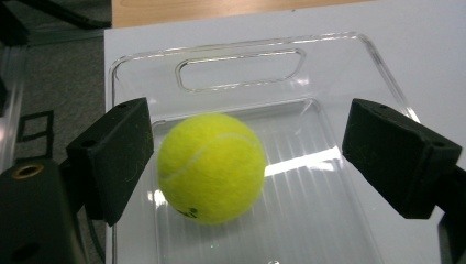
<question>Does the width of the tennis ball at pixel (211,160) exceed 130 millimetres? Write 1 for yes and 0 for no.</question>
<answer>0</answer>
